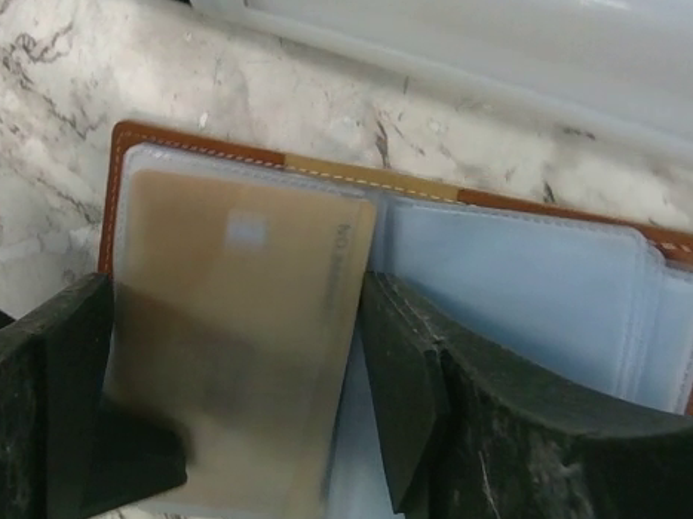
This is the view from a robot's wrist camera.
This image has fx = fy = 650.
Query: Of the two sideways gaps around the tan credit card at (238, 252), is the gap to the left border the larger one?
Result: no
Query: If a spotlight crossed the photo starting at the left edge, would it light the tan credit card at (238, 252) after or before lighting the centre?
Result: before
